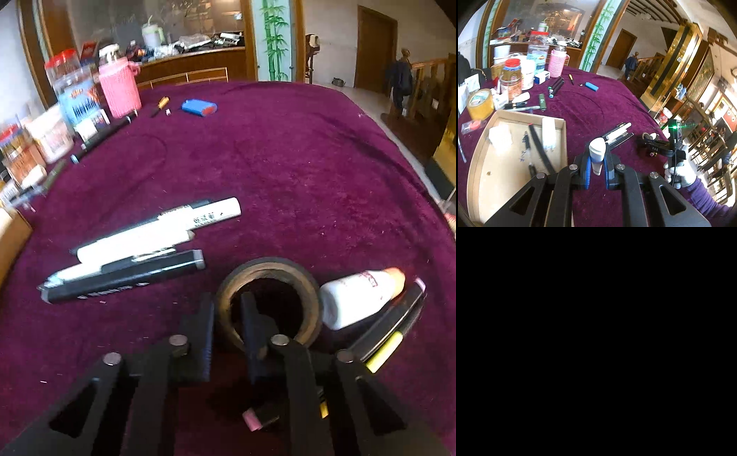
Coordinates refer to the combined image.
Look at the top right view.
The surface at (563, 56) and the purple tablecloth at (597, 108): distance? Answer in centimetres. 30.1 cm.
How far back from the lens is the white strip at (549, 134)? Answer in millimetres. 203 mm.
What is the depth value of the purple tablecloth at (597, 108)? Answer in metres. 0.432 m.
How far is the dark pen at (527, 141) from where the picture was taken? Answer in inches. 8.1 in.
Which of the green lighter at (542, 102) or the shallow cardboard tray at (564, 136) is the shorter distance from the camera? The shallow cardboard tray.
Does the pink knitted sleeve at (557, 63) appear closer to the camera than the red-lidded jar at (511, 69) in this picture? Nope.
